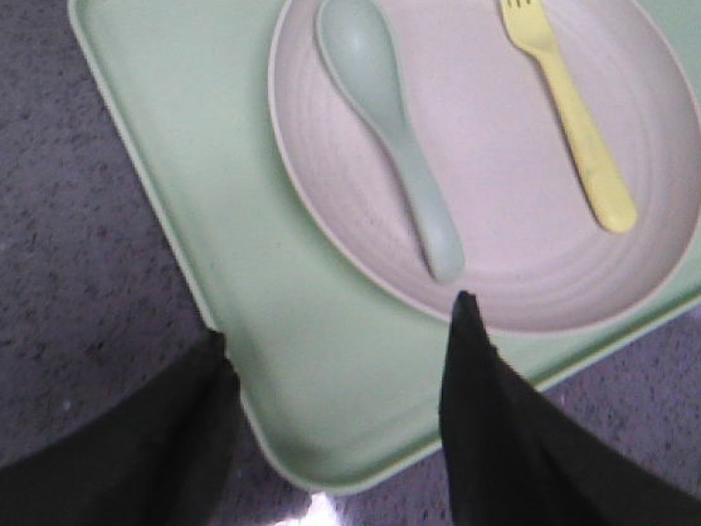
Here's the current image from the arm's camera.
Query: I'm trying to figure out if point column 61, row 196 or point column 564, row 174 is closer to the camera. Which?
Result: From the camera's viewpoint, the closer of point column 61, row 196 and point column 564, row 174 is point column 61, row 196.
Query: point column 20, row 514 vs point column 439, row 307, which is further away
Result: Comparing how far point column 20, row 514 and point column 439, row 307 are from the camera, the farther is point column 439, row 307.
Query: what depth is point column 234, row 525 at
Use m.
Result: The depth of point column 234, row 525 is 0.243 meters.
